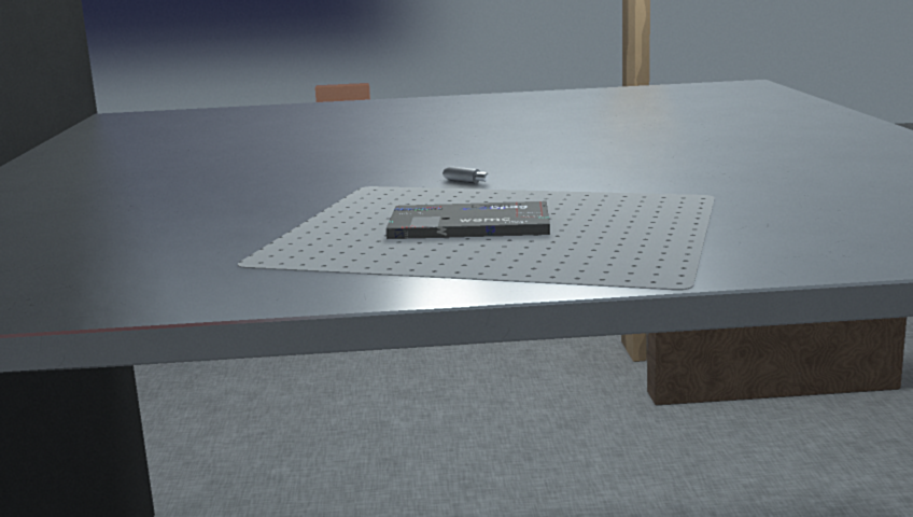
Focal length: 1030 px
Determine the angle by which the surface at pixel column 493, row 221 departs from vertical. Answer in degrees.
88
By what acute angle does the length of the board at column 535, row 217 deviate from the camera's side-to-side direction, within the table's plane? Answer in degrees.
3
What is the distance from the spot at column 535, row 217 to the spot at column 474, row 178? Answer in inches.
7.8
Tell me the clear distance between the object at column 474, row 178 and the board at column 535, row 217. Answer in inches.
4.8
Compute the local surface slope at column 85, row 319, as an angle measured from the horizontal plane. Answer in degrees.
0
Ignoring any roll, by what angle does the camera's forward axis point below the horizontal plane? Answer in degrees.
17
